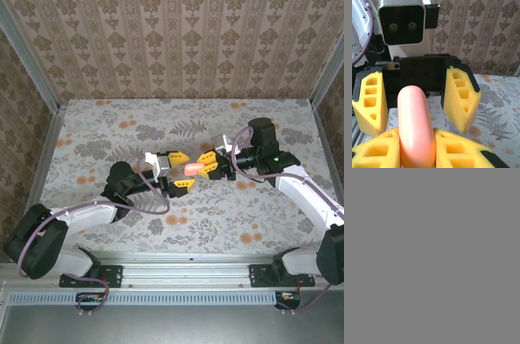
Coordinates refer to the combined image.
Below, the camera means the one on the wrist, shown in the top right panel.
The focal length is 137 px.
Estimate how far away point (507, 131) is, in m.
0.420
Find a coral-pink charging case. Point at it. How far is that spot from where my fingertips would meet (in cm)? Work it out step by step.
Where the fingertips would meet: pixel (417, 135), depth ≈ 9.3 cm
Coral-pink charging case: pixel (414, 122), depth ≈ 7.8 cm
Forward = object depth - fingertip depth = 7.8 - 9.3 = -1.5 cm
Right of the fingertips ≈ -0.2 cm
Down from the fingertips ≈ -1.3 cm
Straight-line distance = sqrt(forward^2 + right^2 + down^2) = sqrt((-1.5)^2 + (-0.2)^2 + (-1.3)^2) = 2.0 cm
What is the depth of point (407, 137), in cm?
7.3
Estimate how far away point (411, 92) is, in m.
0.095
